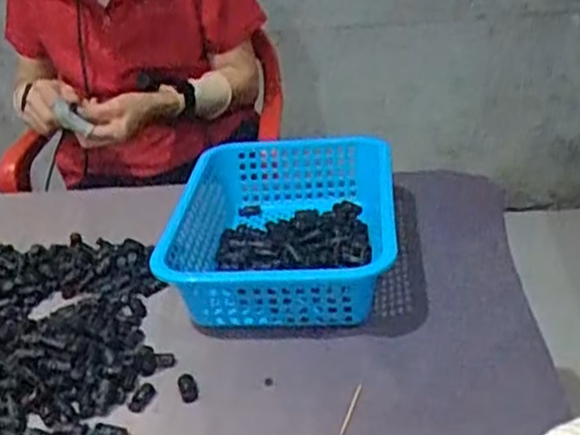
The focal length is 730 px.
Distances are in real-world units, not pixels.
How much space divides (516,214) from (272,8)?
0.80 meters

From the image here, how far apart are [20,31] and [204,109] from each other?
13.67 inches

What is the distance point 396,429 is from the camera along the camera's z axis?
57.0 centimetres

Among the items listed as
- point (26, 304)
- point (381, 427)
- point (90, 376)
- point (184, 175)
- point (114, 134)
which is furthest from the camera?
point (184, 175)

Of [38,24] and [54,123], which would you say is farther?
[38,24]

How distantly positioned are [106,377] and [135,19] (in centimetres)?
75.5

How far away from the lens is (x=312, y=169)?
0.89 meters

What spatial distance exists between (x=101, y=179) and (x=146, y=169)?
0.10 meters

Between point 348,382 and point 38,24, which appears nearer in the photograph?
point 348,382

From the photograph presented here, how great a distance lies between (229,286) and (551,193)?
55.97 inches

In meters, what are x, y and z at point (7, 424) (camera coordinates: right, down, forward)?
(-0.231, 0.169, 0.594)

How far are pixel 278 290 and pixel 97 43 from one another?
2.109ft

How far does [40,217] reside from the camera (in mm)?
1027

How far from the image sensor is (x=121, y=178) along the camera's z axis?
1190 millimetres

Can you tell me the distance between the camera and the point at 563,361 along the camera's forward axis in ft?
6.27

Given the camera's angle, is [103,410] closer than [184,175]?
Yes

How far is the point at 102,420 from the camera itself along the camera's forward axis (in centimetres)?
59.7

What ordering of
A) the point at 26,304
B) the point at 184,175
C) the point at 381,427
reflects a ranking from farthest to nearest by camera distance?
the point at 184,175 > the point at 26,304 > the point at 381,427

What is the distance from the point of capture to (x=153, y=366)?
0.65 meters

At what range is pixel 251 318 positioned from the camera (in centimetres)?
68.1

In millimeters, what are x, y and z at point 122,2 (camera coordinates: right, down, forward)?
(-275, -353, 1196)

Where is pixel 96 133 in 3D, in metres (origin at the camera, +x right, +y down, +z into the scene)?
(-0.267, -0.116, 1.008)

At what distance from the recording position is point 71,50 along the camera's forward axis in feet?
3.79
